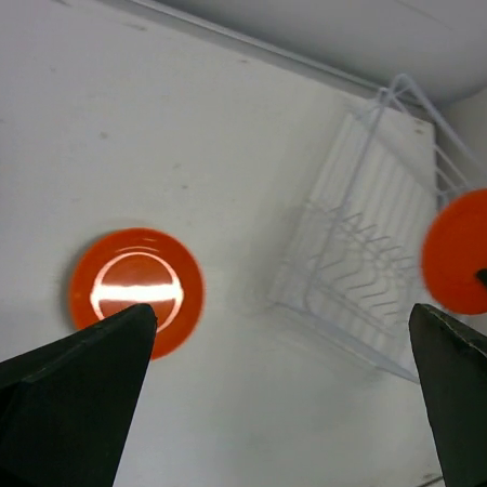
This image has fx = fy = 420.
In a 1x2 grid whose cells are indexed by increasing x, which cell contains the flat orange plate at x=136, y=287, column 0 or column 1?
column 0

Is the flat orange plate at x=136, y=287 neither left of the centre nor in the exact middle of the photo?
no

